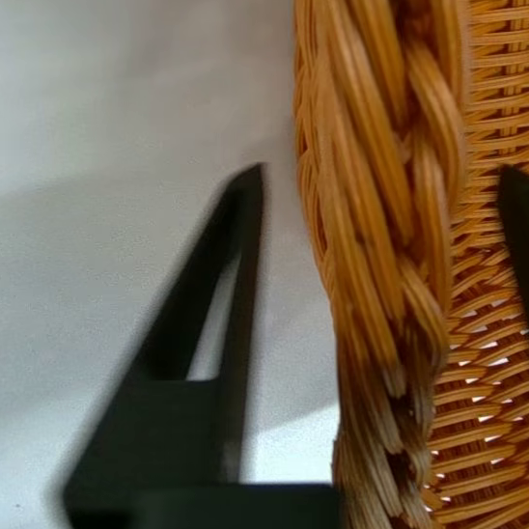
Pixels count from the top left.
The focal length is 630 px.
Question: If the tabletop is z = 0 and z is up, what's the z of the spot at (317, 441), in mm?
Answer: Its height is 0 mm.

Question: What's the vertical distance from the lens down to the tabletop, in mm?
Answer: The camera is at 139 mm.

